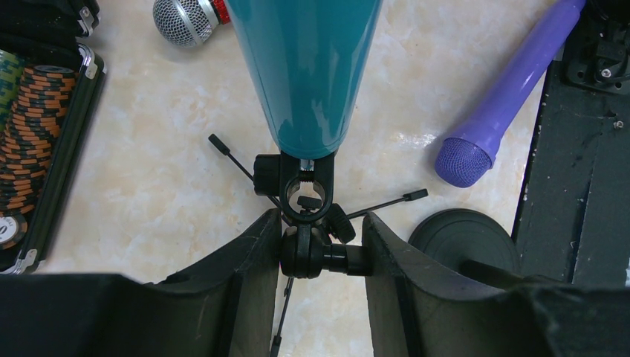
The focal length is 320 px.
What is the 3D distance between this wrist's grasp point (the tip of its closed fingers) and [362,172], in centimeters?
17.6

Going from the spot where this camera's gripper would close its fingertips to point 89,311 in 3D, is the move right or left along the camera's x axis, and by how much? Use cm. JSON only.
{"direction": "left", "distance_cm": 2.3}

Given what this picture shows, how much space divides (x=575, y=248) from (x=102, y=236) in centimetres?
46.4

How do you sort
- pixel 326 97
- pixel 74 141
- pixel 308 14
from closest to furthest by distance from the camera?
pixel 308 14, pixel 326 97, pixel 74 141

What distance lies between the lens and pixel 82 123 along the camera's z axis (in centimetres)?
28.8

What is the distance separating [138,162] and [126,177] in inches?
0.70

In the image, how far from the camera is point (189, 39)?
28.8 centimetres

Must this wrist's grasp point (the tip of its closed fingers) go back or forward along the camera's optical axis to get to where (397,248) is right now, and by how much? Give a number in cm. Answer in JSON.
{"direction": "back", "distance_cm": 5.1}

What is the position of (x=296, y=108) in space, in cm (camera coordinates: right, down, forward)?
(-0.7, -2.0, 9.4)

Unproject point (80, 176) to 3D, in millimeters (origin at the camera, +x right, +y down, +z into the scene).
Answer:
(-229, -2, 303)

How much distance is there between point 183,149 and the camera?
1.020 feet

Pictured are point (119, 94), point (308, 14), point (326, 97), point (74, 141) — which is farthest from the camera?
point (119, 94)

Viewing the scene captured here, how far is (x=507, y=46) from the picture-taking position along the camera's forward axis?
1.109 ft

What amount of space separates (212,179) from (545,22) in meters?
0.366

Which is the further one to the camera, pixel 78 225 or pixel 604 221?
pixel 604 221

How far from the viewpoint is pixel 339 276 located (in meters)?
0.309

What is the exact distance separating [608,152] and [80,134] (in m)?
0.518

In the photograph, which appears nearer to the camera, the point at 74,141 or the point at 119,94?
the point at 74,141

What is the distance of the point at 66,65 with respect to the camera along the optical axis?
0.284 metres

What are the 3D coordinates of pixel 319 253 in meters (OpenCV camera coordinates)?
(0.000, 0.029, 0.124)

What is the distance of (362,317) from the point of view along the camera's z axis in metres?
0.088

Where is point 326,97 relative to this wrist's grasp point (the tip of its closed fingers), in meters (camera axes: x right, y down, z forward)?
(0.002, -0.042, -0.059)

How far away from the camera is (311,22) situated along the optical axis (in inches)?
2.70

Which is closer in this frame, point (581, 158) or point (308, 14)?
point (308, 14)

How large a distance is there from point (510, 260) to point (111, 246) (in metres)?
0.380

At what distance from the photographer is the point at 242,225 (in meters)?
0.308

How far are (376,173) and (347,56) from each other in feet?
0.807
